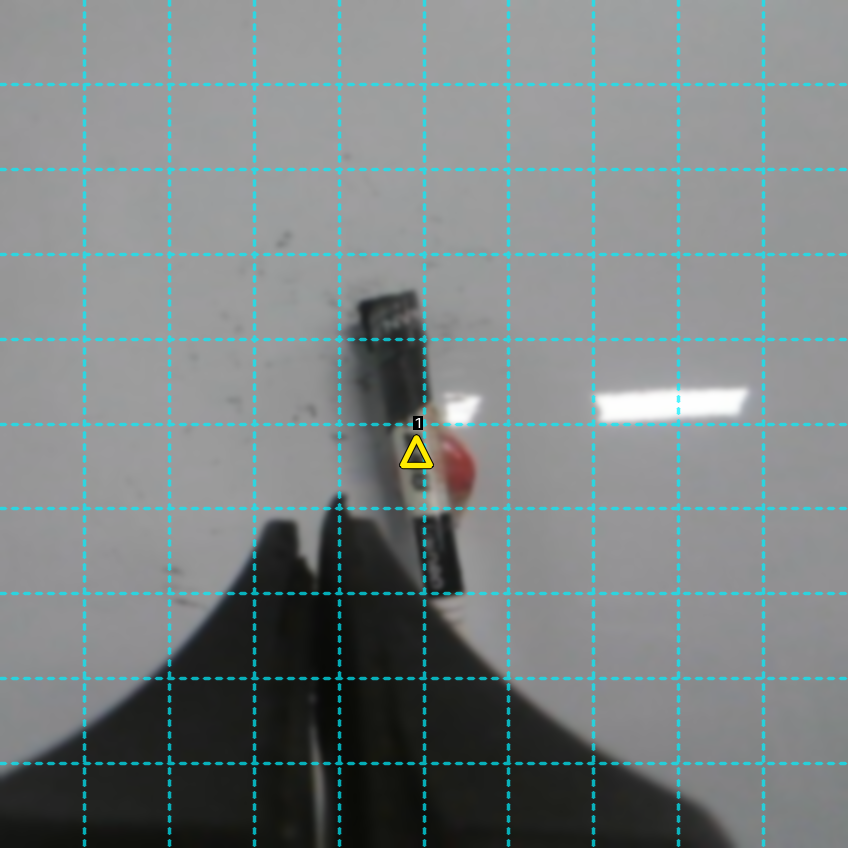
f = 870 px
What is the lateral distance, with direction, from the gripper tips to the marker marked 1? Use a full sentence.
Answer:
The lateral shift required before the jaws line up with the marker marked 1 is 3.5 centimetres to the right.
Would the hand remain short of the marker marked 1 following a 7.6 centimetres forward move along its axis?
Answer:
yes
